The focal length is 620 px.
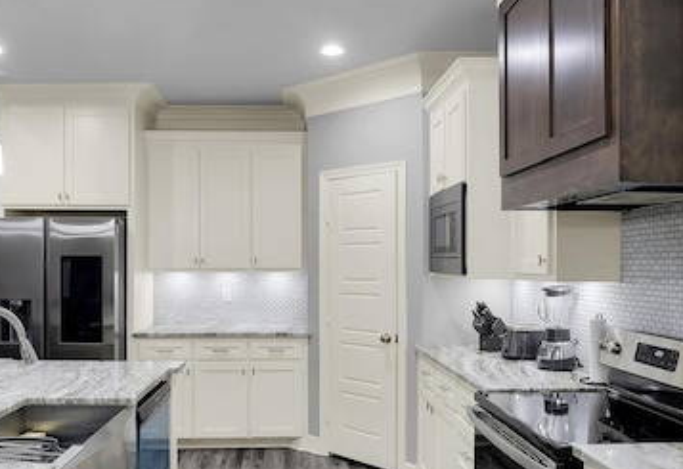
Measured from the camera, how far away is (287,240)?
4740mm

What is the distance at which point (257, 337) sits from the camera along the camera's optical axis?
179 inches

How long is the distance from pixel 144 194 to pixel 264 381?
1669mm

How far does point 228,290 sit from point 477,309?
7.32 feet

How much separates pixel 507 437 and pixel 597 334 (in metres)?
0.75

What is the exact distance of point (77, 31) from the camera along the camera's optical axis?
3.34 m

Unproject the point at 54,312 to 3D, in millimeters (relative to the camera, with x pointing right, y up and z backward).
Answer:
(-1906, -522, -4077)

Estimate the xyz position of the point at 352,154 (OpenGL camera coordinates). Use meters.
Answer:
(0.07, 0.55, -4.32)

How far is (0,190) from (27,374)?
202 cm

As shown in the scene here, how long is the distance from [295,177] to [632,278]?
274cm

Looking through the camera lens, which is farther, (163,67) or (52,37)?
(163,67)

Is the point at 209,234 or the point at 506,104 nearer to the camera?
the point at 506,104

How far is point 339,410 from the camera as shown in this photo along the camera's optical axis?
4342 millimetres

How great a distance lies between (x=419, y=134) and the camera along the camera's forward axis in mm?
3953

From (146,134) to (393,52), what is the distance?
202 centimetres

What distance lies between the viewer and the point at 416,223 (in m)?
3.93

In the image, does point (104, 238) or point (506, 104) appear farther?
point (104, 238)

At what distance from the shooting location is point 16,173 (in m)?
4.31

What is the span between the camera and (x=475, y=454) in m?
2.52

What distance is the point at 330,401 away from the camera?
4.41m

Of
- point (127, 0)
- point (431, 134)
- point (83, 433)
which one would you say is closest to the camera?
point (83, 433)

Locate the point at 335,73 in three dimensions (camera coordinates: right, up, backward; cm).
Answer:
(-4, 108, -422)

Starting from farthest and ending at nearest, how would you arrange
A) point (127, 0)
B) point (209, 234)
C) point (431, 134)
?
point (209, 234) > point (431, 134) > point (127, 0)
